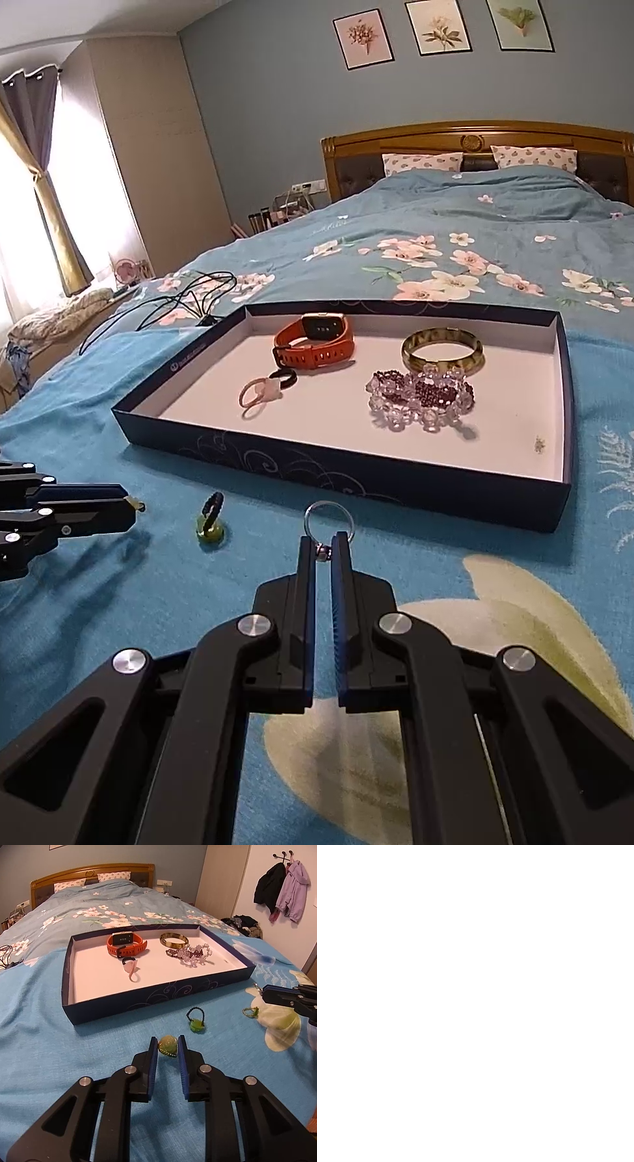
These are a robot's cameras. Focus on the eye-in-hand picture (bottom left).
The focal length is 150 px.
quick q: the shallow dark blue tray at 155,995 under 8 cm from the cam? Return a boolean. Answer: false
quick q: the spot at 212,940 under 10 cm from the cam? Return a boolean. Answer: false
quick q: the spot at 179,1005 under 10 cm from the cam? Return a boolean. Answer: false
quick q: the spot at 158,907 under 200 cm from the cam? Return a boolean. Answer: true
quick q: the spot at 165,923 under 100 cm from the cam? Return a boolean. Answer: true
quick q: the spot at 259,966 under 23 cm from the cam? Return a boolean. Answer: false
